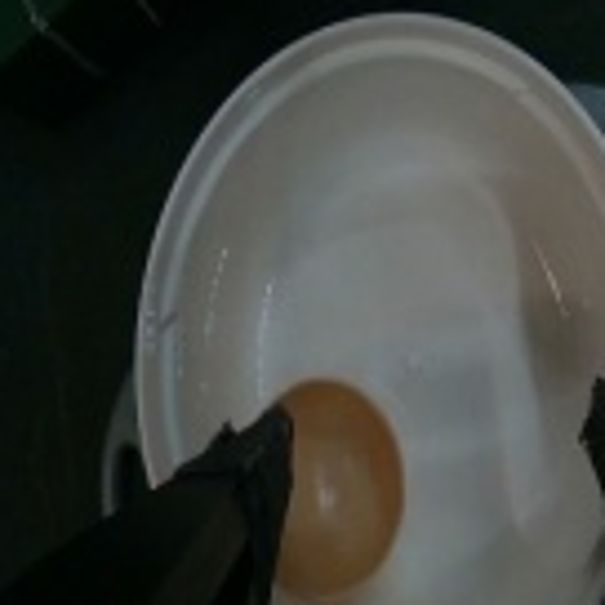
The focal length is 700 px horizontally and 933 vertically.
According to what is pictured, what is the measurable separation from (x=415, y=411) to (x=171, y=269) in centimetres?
7.2

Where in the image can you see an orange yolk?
(340, 491)

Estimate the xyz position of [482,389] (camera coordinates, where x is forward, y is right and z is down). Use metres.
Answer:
(0.186, 0.049, 0.018)

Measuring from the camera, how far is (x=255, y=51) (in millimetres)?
217

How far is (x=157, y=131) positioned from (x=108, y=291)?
1.53 inches

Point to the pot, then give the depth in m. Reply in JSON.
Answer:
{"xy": [407, 358], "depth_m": 0.195}

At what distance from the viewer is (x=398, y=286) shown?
19.6 cm

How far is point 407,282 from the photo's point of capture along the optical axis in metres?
0.196

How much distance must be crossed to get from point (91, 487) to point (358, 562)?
0.093m

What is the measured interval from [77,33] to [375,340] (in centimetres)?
10.0

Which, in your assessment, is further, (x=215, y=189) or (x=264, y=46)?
(x=264, y=46)

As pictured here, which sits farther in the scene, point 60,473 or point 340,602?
point 60,473

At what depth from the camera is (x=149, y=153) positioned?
22.1 centimetres

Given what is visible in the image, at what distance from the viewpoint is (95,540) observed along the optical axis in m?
0.097

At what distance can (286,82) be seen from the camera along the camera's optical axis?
6.33 inches

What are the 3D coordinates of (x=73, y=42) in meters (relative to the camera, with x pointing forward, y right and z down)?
(0.198, -0.060, -0.051)

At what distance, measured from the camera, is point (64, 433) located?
220 mm

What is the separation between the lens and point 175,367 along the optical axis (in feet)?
0.545
